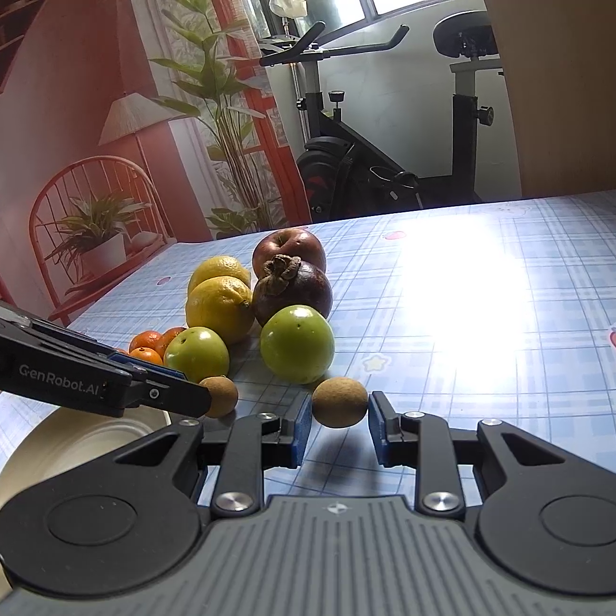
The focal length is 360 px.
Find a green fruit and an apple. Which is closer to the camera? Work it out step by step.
Green fruit: at (296, 339), depth: about 20.1 cm
Apple: at (293, 242), depth: about 29.4 cm
Depths: 20.1 < 29.4
Closer: green fruit
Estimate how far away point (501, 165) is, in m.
1.067
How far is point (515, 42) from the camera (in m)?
0.351
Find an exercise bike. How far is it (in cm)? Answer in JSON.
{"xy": [348, 176], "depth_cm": 115.2}
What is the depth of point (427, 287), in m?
0.277
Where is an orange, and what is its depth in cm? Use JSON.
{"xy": [149, 339], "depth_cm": 28.5}
